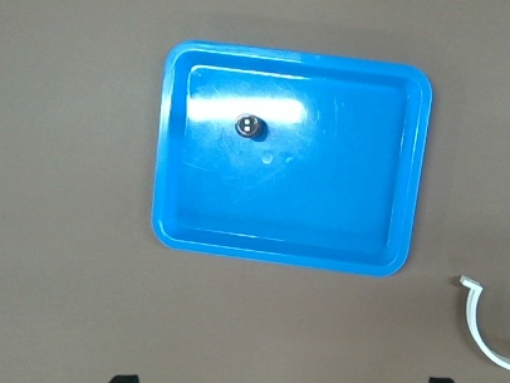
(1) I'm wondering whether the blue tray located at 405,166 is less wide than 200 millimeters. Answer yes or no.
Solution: No.
